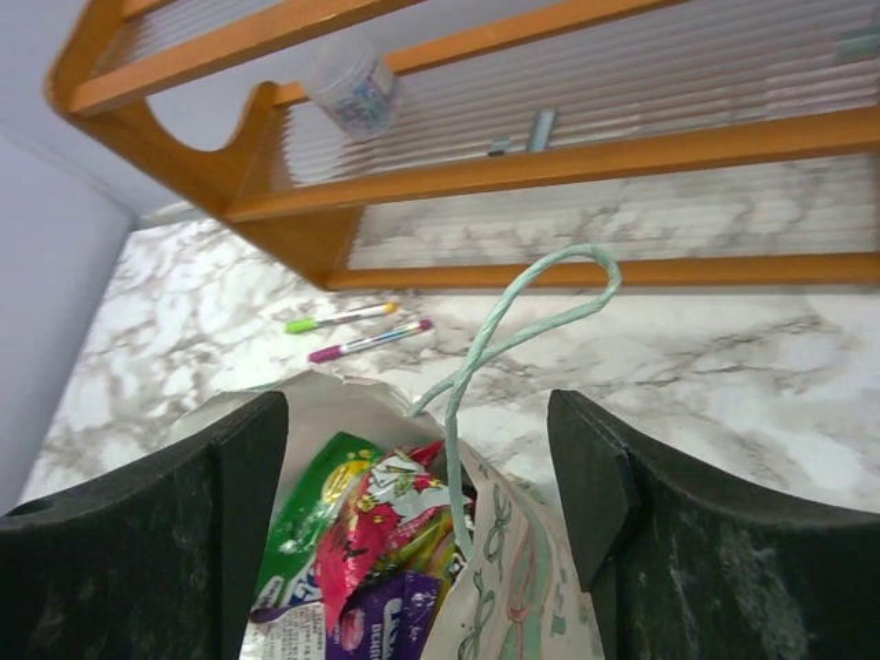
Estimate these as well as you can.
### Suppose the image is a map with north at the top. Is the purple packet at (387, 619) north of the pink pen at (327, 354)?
No.

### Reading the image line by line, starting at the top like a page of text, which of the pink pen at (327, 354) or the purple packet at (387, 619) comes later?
The purple packet.

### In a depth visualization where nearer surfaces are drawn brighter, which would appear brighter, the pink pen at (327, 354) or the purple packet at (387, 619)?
The purple packet.

